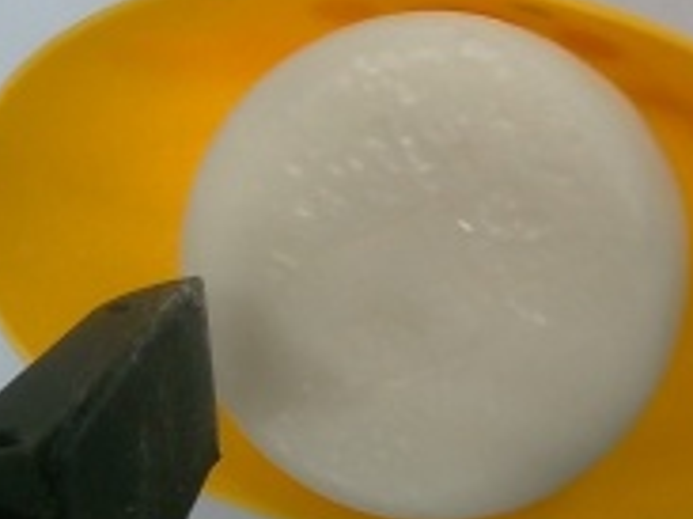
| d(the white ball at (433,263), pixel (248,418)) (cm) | 3 |
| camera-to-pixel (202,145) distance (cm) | 13 |
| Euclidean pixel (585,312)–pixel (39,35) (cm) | 13 |
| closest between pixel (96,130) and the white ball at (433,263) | white ball at (433,263) |
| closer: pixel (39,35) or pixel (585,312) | pixel (585,312) |
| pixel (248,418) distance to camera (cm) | 10 |
